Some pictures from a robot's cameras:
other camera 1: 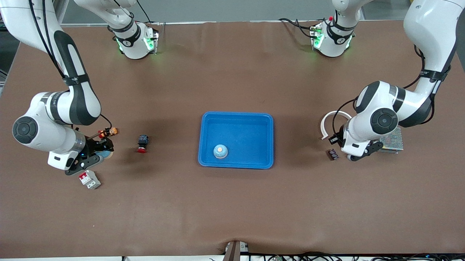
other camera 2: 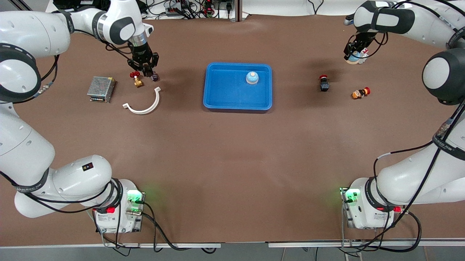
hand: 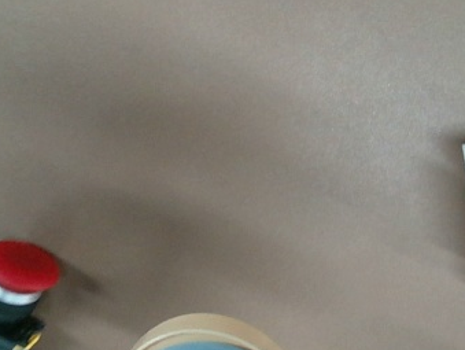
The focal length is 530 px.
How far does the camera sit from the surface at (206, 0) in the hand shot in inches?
roughly 10.2 inches
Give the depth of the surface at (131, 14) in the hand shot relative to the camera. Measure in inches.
roughly 10.3 inches
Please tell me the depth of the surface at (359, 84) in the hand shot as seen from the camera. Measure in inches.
roughly 10.2 inches
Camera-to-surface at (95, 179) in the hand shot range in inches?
roughly 10.8 inches
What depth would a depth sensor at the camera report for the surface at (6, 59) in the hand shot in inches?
roughly 10.6 inches
